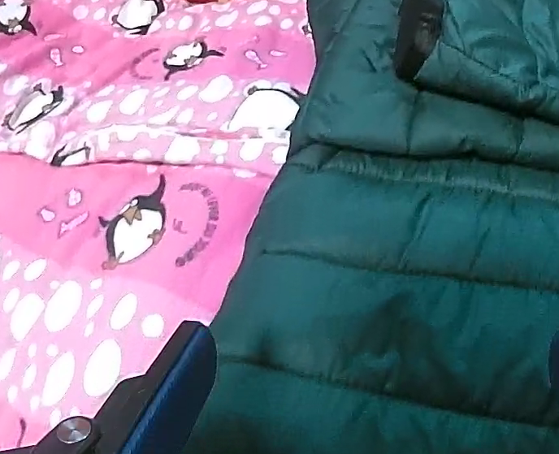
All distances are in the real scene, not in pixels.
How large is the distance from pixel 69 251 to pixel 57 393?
0.257ft

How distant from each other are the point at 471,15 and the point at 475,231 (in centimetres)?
8.8

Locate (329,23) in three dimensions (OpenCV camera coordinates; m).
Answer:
(0.025, -0.114, 0.266)

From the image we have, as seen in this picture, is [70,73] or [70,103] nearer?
[70,103]

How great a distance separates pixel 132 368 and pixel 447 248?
0.407 ft

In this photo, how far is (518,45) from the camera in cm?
17.9

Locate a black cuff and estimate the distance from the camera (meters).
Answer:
[422, 17], 0.190 meters

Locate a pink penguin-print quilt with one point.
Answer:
[23, 196]

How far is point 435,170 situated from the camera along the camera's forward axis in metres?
0.20

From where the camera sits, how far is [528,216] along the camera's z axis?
174 millimetres

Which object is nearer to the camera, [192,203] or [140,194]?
[192,203]

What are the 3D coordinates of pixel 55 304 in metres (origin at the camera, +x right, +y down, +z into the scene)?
(-0.103, 0.035, 0.211)

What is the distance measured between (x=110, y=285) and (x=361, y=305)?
0.11 m

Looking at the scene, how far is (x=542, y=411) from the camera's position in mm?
128

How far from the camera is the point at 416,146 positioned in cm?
19.5

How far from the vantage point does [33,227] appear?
255mm

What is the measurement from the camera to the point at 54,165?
29.8cm

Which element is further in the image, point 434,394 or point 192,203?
point 192,203

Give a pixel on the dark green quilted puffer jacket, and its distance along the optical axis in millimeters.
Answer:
[511,244], 168 millimeters

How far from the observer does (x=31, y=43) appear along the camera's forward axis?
1.170ft
